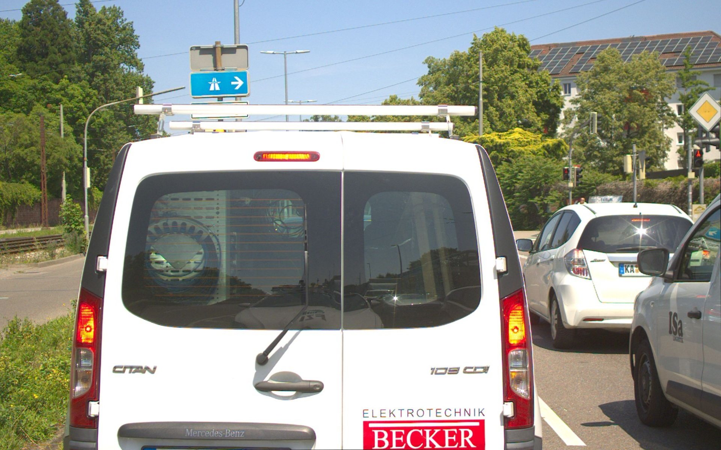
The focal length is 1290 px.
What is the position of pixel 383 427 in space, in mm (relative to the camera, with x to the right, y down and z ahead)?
(89, 706, 4404)

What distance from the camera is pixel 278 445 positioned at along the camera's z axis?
4.36 meters

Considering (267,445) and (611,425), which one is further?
(611,425)

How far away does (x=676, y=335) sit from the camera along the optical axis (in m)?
8.11

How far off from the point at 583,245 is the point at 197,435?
29.8 ft

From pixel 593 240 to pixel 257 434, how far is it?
8.93 meters

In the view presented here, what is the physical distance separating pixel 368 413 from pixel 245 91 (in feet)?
73.0

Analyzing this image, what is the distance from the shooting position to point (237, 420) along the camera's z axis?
4369 mm

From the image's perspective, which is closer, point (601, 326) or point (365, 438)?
point (365, 438)

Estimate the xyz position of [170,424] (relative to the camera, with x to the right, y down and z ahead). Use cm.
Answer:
(-64, 69, 438)

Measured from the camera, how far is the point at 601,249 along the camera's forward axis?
515 inches

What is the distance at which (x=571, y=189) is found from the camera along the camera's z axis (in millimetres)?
66540

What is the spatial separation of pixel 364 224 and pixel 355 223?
0.26ft

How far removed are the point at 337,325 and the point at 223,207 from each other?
2.50 feet

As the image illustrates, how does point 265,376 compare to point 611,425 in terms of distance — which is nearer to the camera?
point 265,376

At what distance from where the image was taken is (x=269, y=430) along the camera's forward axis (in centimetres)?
436

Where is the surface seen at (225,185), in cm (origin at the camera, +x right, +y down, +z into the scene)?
(-46, -12, 446)

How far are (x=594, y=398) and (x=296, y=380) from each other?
20.4 ft

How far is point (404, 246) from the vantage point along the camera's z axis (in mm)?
5114

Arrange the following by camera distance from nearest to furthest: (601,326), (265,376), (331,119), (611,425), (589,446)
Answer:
(265,376) < (331,119) < (589,446) < (611,425) < (601,326)

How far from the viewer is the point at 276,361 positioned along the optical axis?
170 inches

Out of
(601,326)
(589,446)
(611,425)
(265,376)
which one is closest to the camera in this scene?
(265,376)

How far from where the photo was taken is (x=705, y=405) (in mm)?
7486
